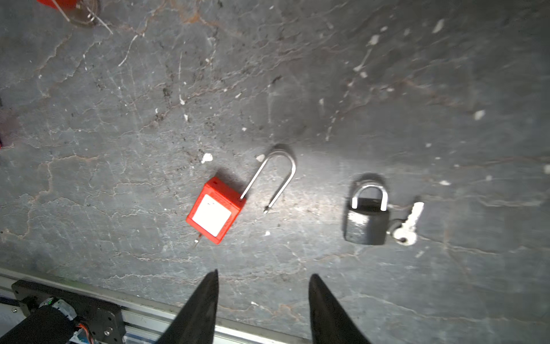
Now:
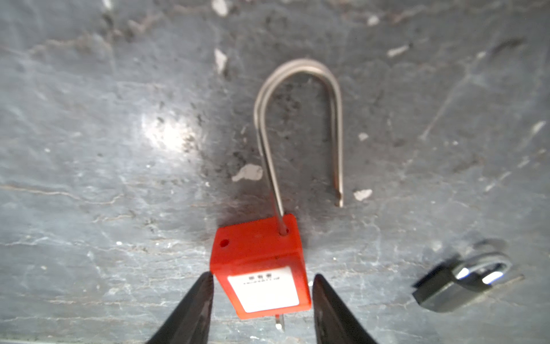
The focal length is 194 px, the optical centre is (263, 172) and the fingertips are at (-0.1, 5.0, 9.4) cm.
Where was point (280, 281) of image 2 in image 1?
[221, 216]
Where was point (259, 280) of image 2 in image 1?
[214, 207]
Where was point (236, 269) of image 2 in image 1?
[213, 193]
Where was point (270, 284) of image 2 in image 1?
[216, 213]
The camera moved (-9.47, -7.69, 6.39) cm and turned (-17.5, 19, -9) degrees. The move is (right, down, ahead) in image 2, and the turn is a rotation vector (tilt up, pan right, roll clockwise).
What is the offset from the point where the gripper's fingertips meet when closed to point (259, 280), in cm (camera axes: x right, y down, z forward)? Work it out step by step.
In image 1: (214, 207)
Lens distortion: small
With the camera's turn undone = (214, 207) rotated by (17.5, -19, 9) degrees = (135, 133)
Shift in y = 133 - 280 = -147 px
Pixels from centre = 133 - 172 = -39 px
Depth = (focal length * move down - pixels from centre * move ahead) / shift = (194 * (-7.69) - (-39) * 6.39) / (-147) = (-1491.86 - (-249.21)) / (-147) = -1242.65 / (-147) = 8.5 cm
Right of the camera ≈ -0.1 cm
Down from the camera ≈ 4.4 cm
Offset = (right, down, depth) - fingertips = (-0.1, 4.4, 8.5) - (-0.1, 5.0, 9.4) = (0.0, -0.6, -0.9) cm
Between the fingers? yes
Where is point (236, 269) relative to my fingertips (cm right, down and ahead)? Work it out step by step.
In image 1: (213, 193)
Lens distortion: small
With the camera's turn undone = (213, 193) rotated by (17.5, -19, 9) degrees = (134, 116)
Shift in y = 116 - 269 = -153 px
Pixels from centre = 116 - 172 = -56 px
Depth = (focal length * move down - pixels from centre * move ahead) / shift = (194 * (-7.69) - (-56) * 6.39) / (-153) = (-1491.86 - (-357.84)) / (-153) = -1134.02 / (-153) = 7.4 cm
Right of the camera ≈ -1.0 cm
Down from the camera ≈ 3.5 cm
Offset = (right, down, depth) - fingertips = (-1.0, 3.5, 7.4) - (-0.1, 5.0, 9.4) = (-0.9, -1.5, -2.0) cm
Between the fingers? no
